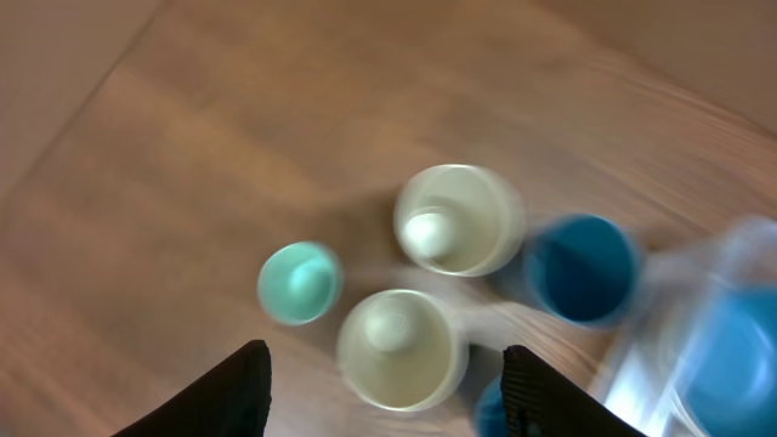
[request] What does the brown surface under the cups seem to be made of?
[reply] Wood, or something wood-look
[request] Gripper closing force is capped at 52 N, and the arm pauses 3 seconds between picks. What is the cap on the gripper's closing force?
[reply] 52 N
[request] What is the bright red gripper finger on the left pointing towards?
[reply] The gripper finger is black, not red
[request] Please report the distance between the fingertips and the loose cups seen at (455,219). A rough figure will do. Don't use digits.
[reply] Thirty-seven centimetres.
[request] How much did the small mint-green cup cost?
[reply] Can't tell from the photo
